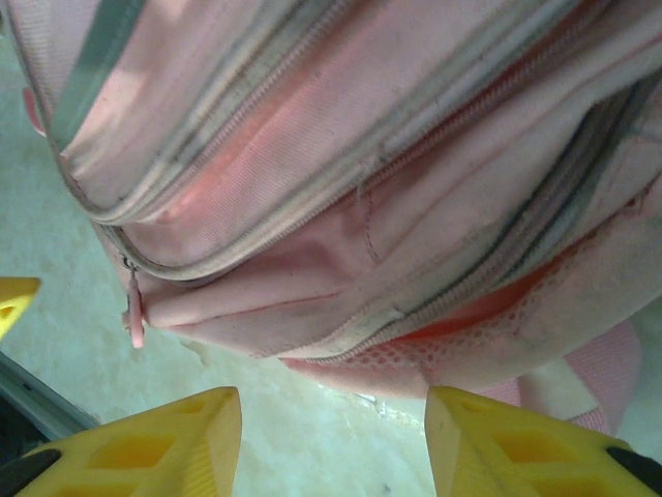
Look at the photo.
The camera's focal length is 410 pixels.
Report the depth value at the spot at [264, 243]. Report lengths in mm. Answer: About 133 mm
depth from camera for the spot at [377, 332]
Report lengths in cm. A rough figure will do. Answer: About 12 cm
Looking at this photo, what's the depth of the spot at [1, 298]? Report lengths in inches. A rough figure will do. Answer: About 7 in
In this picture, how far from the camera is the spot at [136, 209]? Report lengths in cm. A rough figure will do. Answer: About 14 cm
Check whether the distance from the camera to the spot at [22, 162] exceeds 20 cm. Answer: Yep
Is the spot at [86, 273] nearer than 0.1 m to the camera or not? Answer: Nope
